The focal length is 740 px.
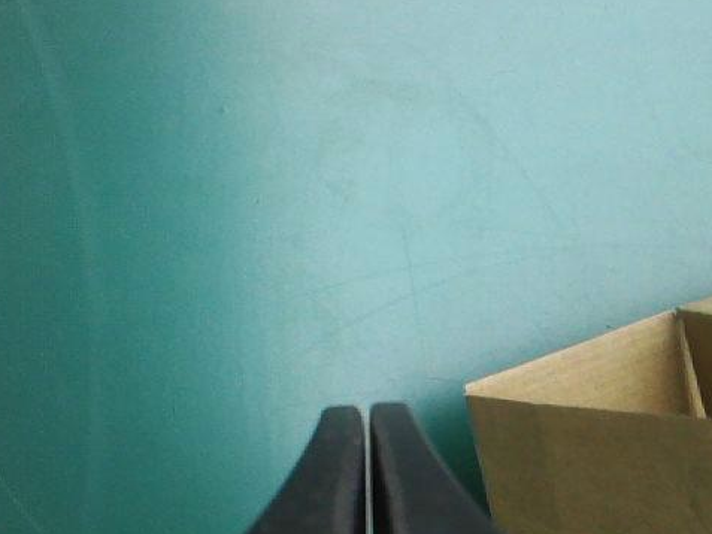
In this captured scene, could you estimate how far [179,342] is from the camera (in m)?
0.354

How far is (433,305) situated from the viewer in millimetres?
376

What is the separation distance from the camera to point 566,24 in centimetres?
42.9

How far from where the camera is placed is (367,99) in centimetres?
40.1

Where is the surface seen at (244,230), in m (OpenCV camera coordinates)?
(-0.056, -0.018, 0.372)

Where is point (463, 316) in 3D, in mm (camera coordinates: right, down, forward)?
(55, 26, 376)

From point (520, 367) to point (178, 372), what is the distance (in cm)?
16.5

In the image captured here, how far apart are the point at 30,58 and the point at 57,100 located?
0.089 ft

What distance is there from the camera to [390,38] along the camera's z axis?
41.2cm

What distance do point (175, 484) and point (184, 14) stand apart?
24.4 cm

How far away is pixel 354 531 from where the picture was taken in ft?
0.281

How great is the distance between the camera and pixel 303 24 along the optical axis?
40.7 centimetres

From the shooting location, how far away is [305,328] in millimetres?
363

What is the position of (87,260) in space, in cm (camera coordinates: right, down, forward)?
(-13.0, -0.3, 35.8)

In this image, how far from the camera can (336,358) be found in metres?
0.362

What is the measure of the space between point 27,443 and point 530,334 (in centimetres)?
24.4

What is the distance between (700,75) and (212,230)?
0.293 metres

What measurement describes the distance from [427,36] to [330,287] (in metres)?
0.157
